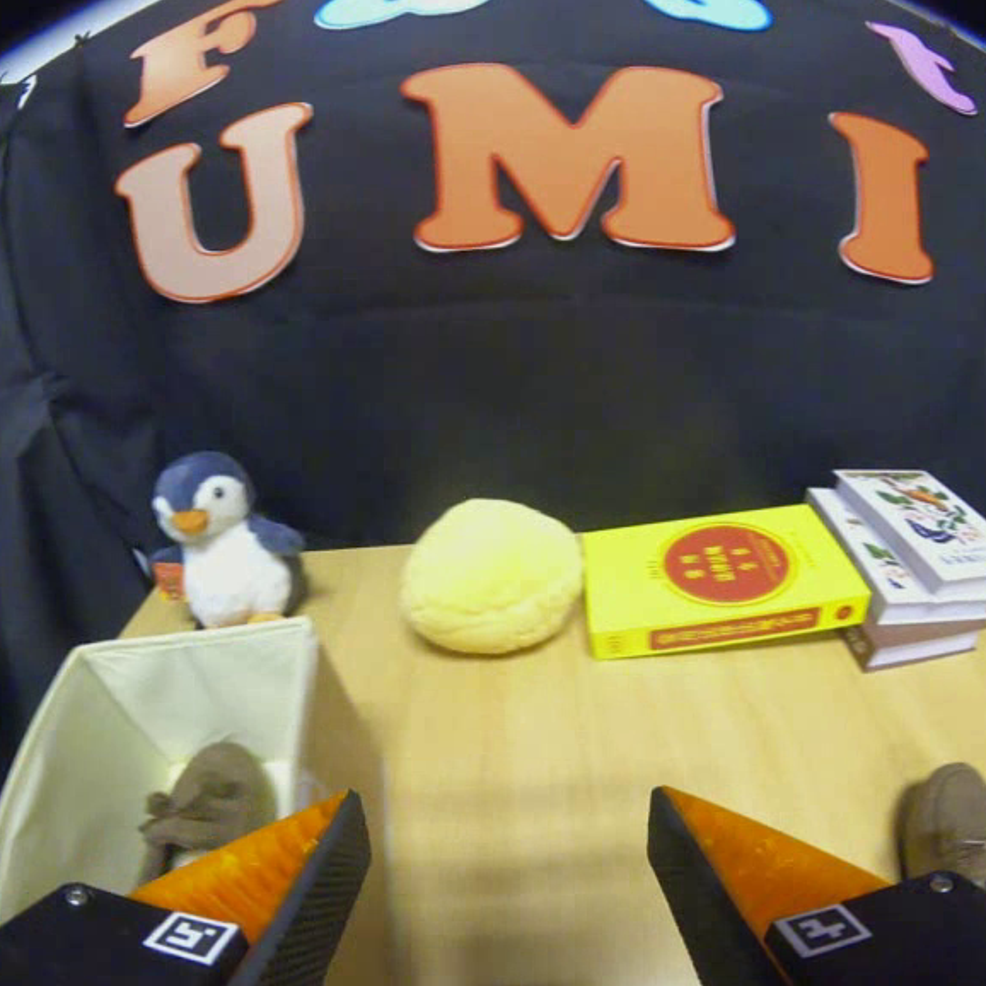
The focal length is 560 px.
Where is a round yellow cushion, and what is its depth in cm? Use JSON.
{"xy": [490, 575], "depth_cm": 46.0}
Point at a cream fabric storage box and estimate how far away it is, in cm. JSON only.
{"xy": [84, 742], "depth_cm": 28.4}
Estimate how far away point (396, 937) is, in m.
0.28
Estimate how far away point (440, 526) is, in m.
0.52
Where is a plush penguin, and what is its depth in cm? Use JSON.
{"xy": [220, 545], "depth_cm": 50.6}
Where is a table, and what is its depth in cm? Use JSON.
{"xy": [510, 758], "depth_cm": 40.9}
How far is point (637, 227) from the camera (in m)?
0.51
